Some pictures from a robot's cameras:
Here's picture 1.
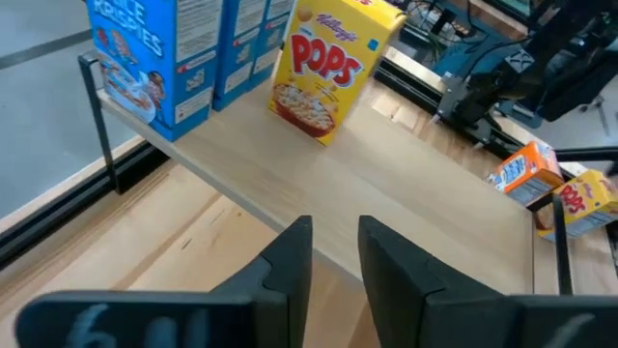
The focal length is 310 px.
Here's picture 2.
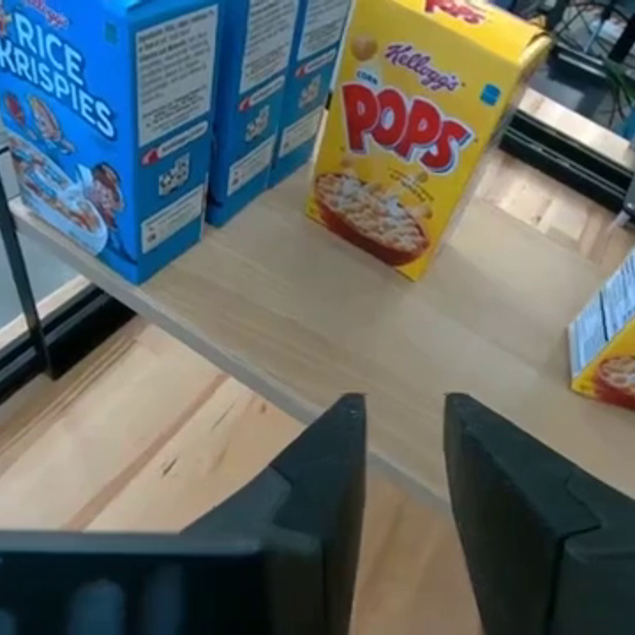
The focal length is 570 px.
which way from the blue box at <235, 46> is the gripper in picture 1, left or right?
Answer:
right
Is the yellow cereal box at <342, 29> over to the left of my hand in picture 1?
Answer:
no
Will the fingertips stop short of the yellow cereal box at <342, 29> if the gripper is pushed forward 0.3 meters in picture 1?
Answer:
no
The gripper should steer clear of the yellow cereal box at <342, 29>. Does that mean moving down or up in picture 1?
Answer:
down
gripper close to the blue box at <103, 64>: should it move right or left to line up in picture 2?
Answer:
left
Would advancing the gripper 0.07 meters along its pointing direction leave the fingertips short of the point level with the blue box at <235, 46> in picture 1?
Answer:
yes
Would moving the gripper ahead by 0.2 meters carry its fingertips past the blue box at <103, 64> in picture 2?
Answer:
yes
